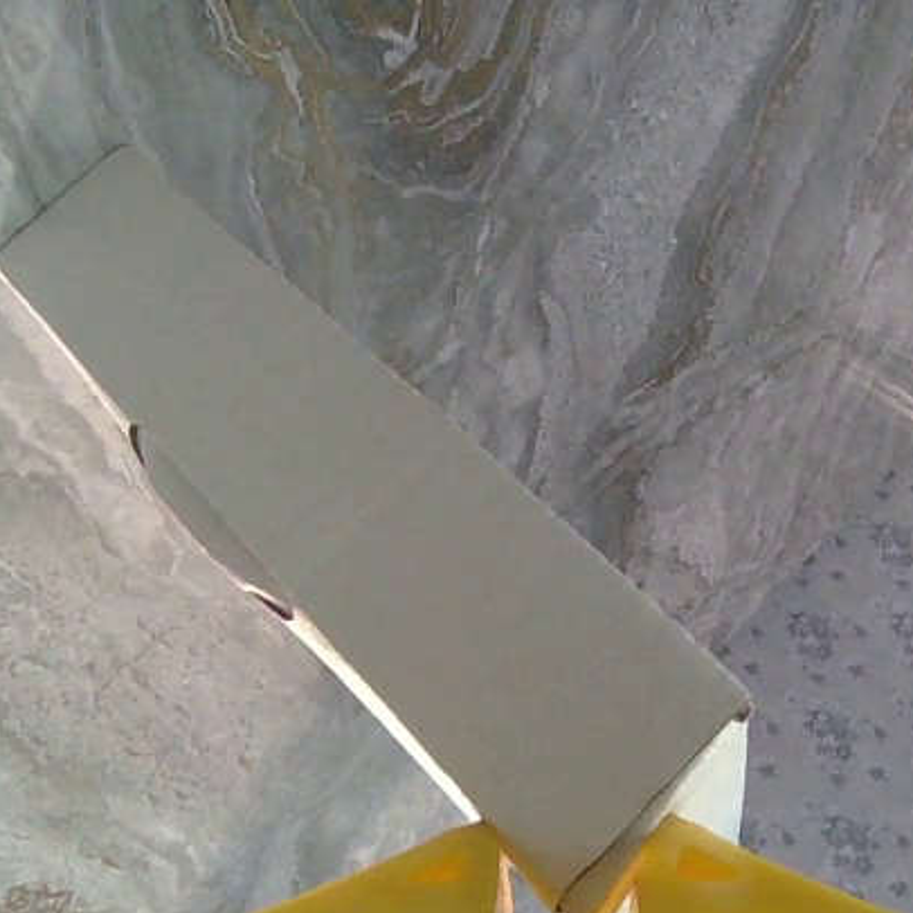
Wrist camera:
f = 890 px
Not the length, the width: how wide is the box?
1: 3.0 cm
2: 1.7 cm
1
